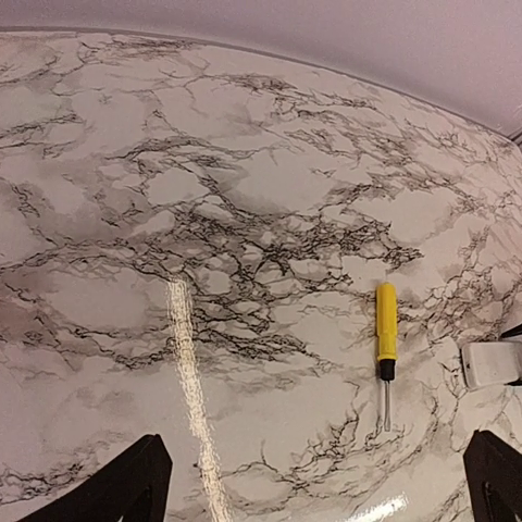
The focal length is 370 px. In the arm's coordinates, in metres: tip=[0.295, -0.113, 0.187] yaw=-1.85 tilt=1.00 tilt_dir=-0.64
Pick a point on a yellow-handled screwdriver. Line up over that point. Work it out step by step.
Yellow-handled screwdriver: at (385, 290)
Spot straight below the gripper: (198, 447)
Offset right in the image ≈ 0.168 m
Offset up in the image ≈ 0.153 m
Image right, in the arm's axes = (cos(yaw), sin(yaw)) = (cos(-1.85), sin(-1.85)) = (-0.276, -0.961)
Image up, in the arm's axes = (-sin(yaw), cos(yaw)) = (0.961, -0.276)
Move = offset right × image right + offset up × image up = 0.168 × (-0.276, -0.961) + 0.153 × (0.961, -0.276) = (0.101, -0.204) m
New position = tip + move = (0.295, -0.113) + (0.101, -0.204) = (0.396, -0.317) m
Distance to move = √(0.101² + (-0.204)²) = 0.228 m
Already lined up (within 0.02 m)? 0.228 ≥ 0.02, so no
